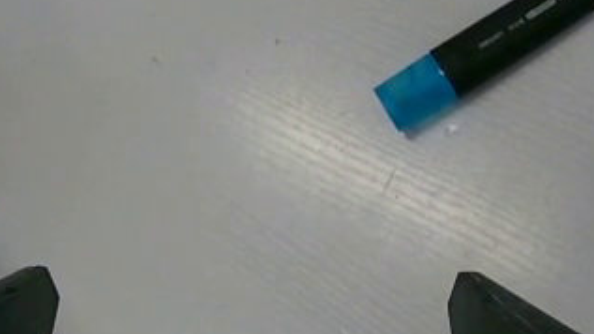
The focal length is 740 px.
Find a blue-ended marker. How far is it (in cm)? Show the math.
Location: (512, 32)
Edges: (472, 27), (501, 71)
Size in pixels = √((501 - 472)² + (71 - 27)²) = 53 px
Actual size ≈ 2.4 cm
Distance = focal length × actual size / size in pixels = 740 × 2.4 / 53 = 33.5 cm
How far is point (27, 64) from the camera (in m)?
0.47
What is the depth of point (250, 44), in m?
0.40
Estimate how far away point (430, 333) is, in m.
0.34
